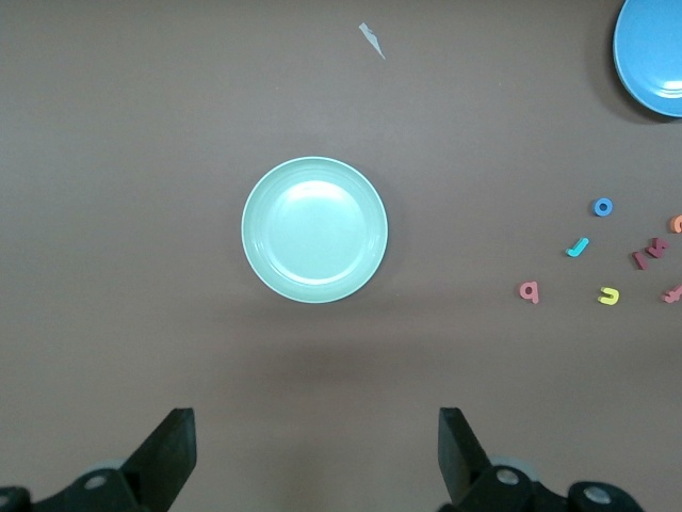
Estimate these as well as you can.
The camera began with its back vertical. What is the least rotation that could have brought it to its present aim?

roughly 83°

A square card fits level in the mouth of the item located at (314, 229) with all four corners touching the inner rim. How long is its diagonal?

roughly 0.19 m

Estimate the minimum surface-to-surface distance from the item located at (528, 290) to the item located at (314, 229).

roughly 0.20 m

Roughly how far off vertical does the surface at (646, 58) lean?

roughly 87°

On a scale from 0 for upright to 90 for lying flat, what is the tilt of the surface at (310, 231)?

roughly 89°

